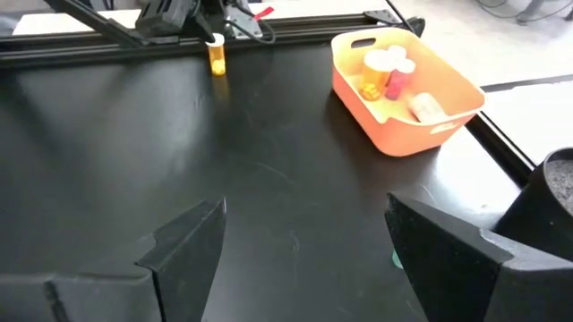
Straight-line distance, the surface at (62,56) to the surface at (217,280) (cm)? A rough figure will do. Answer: It's about 44cm.
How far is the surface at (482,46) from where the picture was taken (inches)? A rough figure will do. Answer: About 86in from the camera.
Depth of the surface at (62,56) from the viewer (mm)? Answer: Depth: 463mm.
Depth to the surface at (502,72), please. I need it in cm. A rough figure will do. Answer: Its depth is about 199cm.
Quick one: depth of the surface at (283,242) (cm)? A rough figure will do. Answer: It's 31cm away.
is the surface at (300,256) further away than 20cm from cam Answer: Yep.
